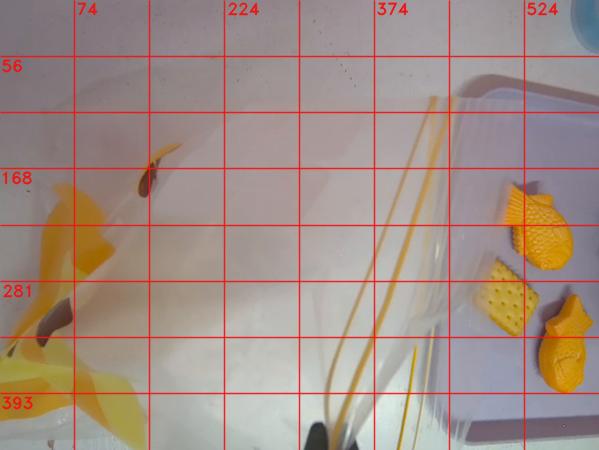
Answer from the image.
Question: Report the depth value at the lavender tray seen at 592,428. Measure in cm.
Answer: 25.4 cm

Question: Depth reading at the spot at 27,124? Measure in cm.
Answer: 19.7 cm

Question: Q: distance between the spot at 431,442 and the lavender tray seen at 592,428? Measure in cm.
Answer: 13.3 cm

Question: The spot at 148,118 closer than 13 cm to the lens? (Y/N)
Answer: N

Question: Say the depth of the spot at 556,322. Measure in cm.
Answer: 24.4 cm

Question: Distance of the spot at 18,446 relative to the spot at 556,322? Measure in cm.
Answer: 33.9 cm

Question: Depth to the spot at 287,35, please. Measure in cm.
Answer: 21.8 cm

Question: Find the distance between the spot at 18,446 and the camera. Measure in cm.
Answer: 19.9 cm

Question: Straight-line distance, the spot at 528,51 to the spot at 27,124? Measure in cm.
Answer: 30.8 cm

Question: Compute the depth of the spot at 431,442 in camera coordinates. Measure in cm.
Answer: 23.8 cm

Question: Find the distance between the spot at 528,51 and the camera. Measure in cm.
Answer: 24.4 cm

